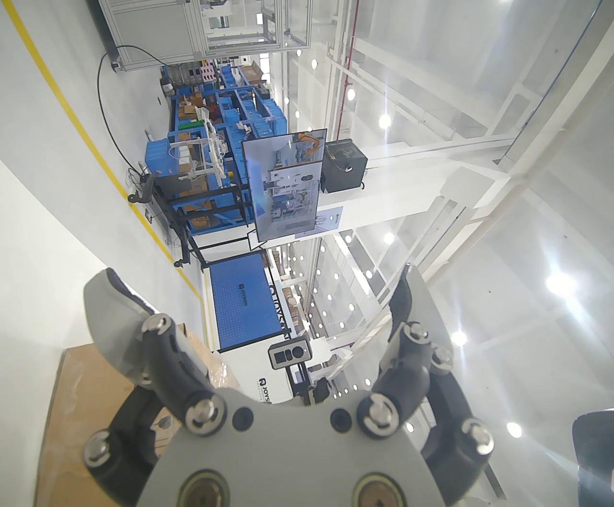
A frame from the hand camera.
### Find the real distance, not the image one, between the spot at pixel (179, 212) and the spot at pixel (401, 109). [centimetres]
About 444.5 centimetres

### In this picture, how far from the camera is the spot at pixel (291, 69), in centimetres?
About 588.3 centimetres

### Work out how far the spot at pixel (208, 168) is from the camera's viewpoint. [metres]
About 2.644 metres

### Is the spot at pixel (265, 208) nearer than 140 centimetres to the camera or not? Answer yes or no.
No

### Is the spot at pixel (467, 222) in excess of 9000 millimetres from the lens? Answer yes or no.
No

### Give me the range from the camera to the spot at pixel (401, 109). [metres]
About 4.305 metres

